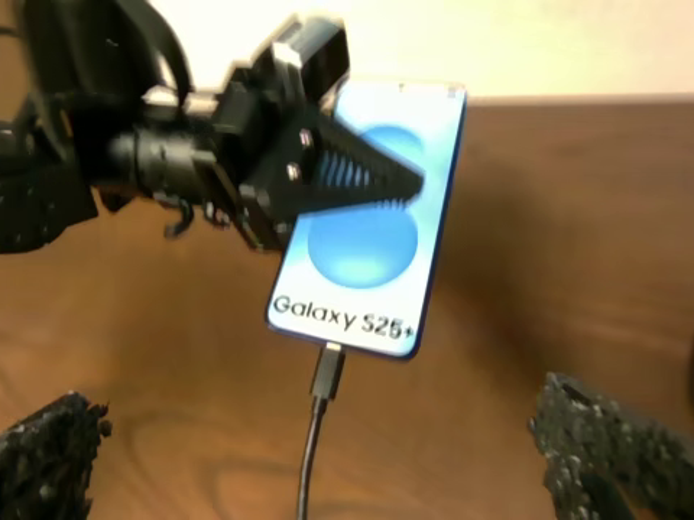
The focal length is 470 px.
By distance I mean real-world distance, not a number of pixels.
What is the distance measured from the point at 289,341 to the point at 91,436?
39.2cm

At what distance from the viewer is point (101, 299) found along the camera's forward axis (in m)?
0.588

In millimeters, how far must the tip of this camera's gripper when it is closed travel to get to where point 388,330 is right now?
120

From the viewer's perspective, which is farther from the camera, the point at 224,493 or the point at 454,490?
the point at 224,493

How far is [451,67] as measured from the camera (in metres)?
0.638

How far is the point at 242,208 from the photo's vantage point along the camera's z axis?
24.1 cm

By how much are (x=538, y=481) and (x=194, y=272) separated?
42.8cm

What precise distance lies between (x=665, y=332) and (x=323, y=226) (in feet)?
1.026

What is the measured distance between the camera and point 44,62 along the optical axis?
0.222 metres

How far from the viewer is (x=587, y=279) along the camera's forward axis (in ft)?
1.441

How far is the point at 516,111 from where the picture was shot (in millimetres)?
622

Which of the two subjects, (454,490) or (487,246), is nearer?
(454,490)

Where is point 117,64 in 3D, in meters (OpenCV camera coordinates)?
(-0.123, -0.105, 0.239)

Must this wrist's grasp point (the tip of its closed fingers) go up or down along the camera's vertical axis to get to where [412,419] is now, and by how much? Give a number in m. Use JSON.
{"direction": "down", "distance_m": 0.097}

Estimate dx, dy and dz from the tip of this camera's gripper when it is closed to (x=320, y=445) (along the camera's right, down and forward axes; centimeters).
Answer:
(-1.3, 12.2, 30.1)

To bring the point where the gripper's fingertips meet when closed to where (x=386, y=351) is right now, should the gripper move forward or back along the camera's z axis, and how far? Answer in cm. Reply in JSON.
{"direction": "forward", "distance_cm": 11.4}

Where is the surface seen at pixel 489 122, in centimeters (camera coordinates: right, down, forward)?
(18.2, -17.9, 62.5)

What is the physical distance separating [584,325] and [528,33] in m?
0.360

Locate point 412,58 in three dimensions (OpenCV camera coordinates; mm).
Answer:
(89, -276, 650)

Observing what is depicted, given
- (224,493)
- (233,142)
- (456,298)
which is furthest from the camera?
(456,298)

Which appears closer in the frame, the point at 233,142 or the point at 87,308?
the point at 233,142

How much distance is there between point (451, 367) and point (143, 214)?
516mm

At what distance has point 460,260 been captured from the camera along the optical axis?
1.605 ft

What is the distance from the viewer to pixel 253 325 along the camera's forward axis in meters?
0.498

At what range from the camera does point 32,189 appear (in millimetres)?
226

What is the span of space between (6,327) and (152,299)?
0.774 ft

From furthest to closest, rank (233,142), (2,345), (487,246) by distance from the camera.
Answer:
1. (2,345)
2. (487,246)
3. (233,142)
